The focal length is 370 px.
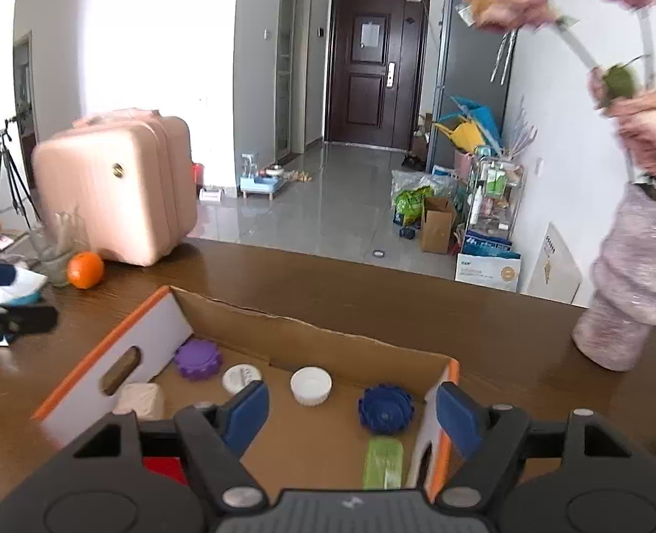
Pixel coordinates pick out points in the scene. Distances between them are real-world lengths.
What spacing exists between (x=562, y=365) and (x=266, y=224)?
7.402 ft

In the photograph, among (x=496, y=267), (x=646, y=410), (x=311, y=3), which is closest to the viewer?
(x=646, y=410)

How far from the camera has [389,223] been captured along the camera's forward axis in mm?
2542

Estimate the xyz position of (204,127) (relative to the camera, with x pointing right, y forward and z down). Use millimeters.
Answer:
(-942, 2585, -1064)

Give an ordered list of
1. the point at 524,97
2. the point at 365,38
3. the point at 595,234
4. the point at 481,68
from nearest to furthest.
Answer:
the point at 595,234 → the point at 524,97 → the point at 481,68 → the point at 365,38

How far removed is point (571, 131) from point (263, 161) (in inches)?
103.60

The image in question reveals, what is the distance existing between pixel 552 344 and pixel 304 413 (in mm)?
336

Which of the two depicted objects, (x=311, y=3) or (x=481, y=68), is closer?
(x=481, y=68)

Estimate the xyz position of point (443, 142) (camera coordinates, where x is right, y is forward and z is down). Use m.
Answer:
(0.847, 2.608, -0.950)

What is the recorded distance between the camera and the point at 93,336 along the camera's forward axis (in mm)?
414

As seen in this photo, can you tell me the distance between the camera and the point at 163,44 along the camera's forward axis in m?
2.295

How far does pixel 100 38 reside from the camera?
234.9 cm

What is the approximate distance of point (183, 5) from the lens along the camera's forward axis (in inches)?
83.00

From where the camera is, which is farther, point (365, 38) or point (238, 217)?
point (365, 38)

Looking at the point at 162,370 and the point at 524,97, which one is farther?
the point at 524,97

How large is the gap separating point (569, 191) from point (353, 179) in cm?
238.0

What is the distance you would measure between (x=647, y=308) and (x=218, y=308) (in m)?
0.487

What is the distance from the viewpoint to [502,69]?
220.7 cm

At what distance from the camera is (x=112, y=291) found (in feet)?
1.649

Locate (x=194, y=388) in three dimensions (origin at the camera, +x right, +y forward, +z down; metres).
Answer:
(-0.140, 0.356, 0.123)

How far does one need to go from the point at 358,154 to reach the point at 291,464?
4.144 m

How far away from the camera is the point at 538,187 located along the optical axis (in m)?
1.446

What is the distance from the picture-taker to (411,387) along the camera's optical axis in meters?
0.340
